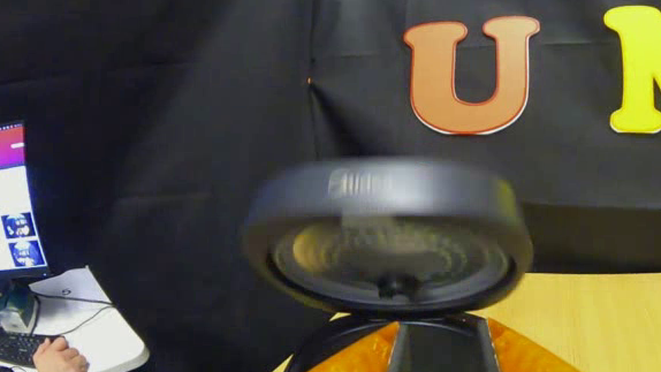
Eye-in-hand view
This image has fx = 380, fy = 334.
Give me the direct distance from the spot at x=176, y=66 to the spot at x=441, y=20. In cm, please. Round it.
66 cm.

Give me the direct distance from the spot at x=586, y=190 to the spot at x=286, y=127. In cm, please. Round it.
76 cm.

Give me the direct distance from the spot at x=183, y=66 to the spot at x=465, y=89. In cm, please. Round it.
69 cm.

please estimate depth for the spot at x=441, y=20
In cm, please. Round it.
74 cm.

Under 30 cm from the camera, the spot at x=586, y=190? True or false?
False.

